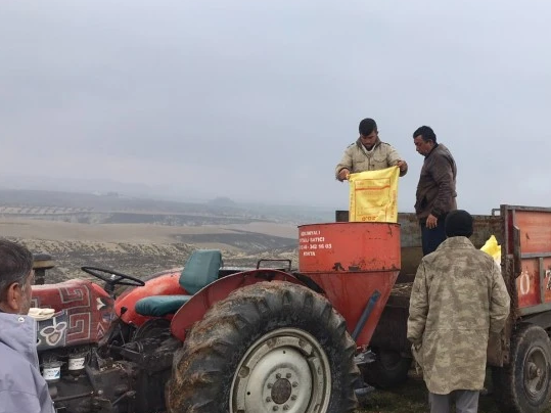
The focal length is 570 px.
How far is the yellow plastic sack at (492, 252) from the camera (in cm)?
533.2
